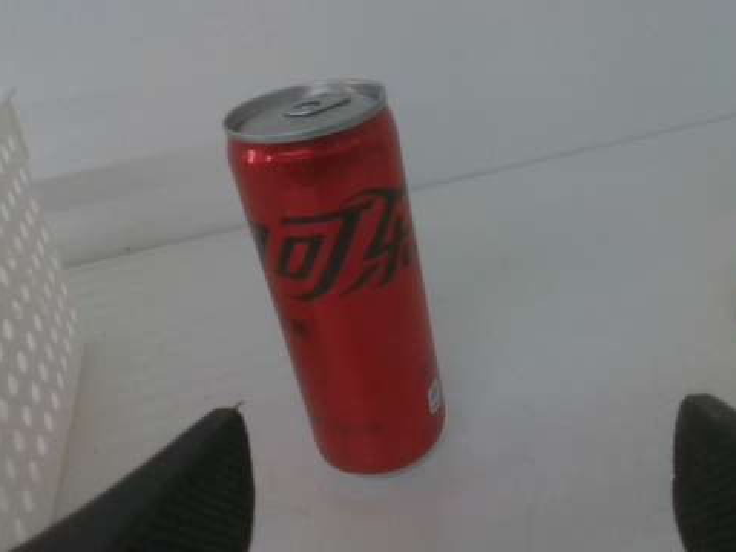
the slim red soda can span across (centimeters) = 5.1
the slim red soda can size along longest axis (centimeters) = 15.0
camera-to-white perforated dustbin distance (centimeters) = 26.7
the slim red soda can z-depth (centimeters) = 21.9
